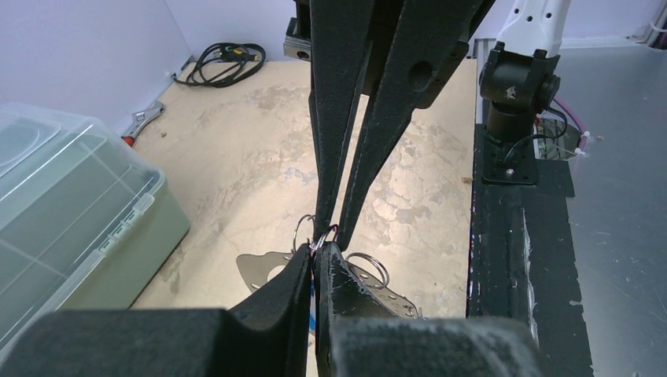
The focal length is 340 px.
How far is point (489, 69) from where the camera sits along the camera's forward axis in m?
0.423

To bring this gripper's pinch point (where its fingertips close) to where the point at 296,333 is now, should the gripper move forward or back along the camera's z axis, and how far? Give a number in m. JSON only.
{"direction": "back", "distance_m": 0.066}

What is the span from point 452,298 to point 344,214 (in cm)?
30.3

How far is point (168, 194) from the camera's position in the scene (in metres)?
0.451

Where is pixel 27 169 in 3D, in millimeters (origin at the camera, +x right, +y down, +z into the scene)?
(-299, -21, 321)

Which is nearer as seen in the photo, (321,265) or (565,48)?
(321,265)

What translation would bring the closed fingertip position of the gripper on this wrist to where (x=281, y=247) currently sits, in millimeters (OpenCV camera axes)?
(-70, 54, 319)

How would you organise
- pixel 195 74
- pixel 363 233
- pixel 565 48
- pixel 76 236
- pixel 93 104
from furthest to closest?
pixel 195 74 > pixel 93 104 > pixel 565 48 > pixel 363 233 > pixel 76 236

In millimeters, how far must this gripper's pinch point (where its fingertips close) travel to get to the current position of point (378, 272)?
289

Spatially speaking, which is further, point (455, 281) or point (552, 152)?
point (552, 152)

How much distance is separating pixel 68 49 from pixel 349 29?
0.766 metres

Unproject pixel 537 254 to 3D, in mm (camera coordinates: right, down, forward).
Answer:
(233, 74, 393)

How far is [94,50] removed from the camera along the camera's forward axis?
2.212 feet

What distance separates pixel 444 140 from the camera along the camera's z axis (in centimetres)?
54.6

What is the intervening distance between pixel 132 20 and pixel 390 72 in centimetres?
87.1

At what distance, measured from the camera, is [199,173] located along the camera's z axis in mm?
598

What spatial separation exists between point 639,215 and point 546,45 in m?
0.232

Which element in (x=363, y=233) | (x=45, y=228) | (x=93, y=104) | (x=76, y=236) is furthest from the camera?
(x=93, y=104)

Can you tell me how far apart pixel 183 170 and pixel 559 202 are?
594 millimetres

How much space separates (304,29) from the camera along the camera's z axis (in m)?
0.152

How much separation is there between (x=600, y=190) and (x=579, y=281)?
0.463 ft

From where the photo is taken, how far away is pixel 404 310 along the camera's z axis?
0.382 m

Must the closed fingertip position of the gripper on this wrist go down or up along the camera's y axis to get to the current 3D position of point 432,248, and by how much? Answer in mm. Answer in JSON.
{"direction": "down", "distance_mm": 49}

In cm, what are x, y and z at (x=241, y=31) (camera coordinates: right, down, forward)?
(-24.4, -40.0, 84.0)

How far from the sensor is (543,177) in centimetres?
46.0

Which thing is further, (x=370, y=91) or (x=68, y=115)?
(x=68, y=115)

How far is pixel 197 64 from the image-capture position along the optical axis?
0.835 m
